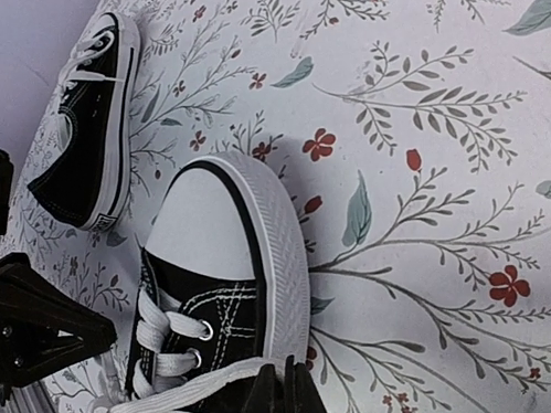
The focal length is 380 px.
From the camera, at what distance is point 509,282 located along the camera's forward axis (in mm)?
110

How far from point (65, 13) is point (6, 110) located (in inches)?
8.43

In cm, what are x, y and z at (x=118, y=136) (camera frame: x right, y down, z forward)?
(-12.8, -5.6, 28.5)

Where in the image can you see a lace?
[200, 388]

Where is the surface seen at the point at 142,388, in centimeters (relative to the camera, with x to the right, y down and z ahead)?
(-5.4, 7.5, 13.7)

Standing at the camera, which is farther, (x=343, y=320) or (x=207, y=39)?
(x=207, y=39)

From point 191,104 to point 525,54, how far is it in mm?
208

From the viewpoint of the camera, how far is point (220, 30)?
26.0 centimetres

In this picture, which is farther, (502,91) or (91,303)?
(91,303)

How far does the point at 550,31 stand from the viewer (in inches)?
4.55

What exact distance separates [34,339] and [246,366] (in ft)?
0.490

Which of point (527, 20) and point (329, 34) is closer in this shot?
point (527, 20)

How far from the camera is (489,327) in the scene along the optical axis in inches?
4.33

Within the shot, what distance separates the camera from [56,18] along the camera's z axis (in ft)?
1.846

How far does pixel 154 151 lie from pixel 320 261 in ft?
0.543

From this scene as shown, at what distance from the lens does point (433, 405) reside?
114 mm

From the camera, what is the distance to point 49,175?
0.232 metres

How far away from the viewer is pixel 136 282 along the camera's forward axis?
237mm
